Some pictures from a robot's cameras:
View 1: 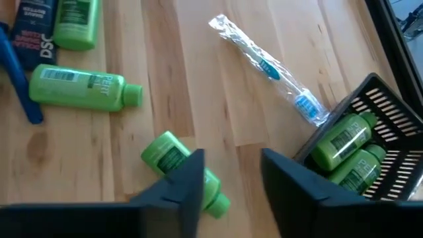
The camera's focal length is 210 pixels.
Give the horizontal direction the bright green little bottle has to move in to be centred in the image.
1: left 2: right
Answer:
2: right
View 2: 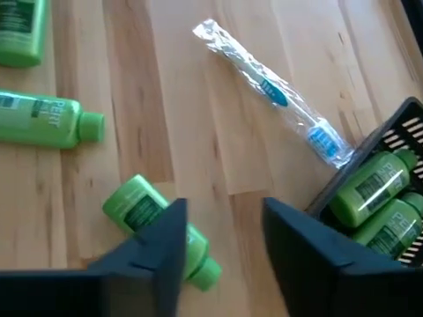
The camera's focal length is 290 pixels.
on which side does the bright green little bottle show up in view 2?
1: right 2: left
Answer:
2: left
